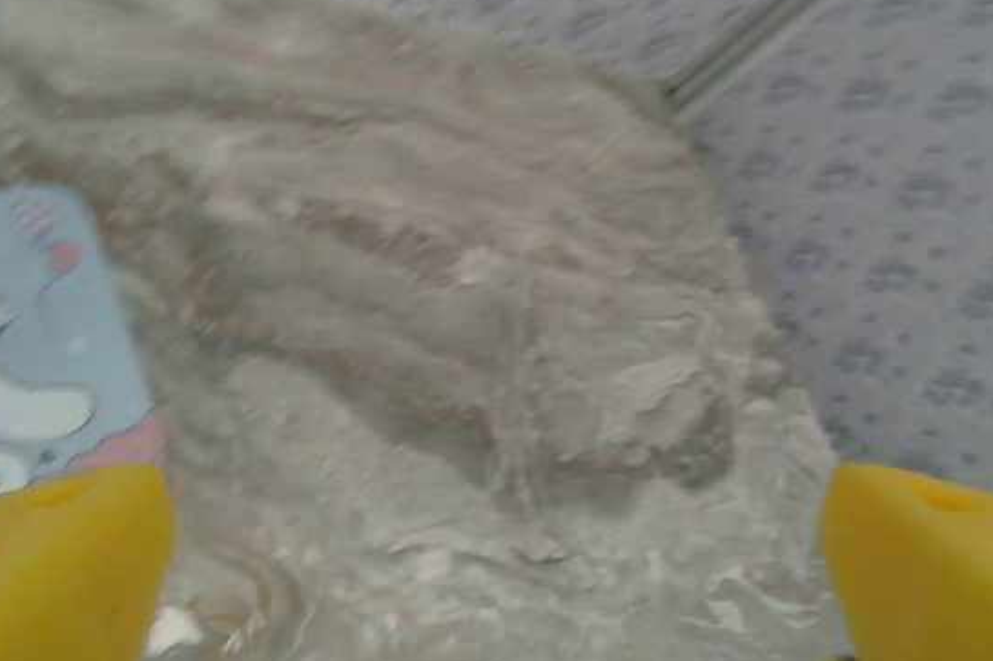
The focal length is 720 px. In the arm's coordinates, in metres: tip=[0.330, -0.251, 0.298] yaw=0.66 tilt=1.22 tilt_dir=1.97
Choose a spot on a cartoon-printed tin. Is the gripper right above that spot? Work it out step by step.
Cartoon-printed tin: at (20, 388)
Going straight down, the gripper lands: below the image
Error right in the image ~ -0.060 m
Error up in the image ~ 0.084 m
Image right, in the arm's axes = (cos(yaw), sin(yaw)) = (cos(0.66), sin(0.66)) = (0.790, 0.613)
Image up, in the arm's axes = (-sin(yaw), cos(yaw)) = (-0.613, 0.790)
Move = error right * image right + error up * image up = -0.060 * (0.790, 0.613) + 0.084 * (-0.613, 0.790) = (-0.099, 0.030) m
Goal = tip + move = (0.330, -0.251) + (-0.099, 0.030) = (0.231, -0.221) m
Length of the move = sqrt((-0.099)**2 + 0.030**2) = 0.103 m
Lined up (within 0.02 m)? 0.103 >= 0.02, so no
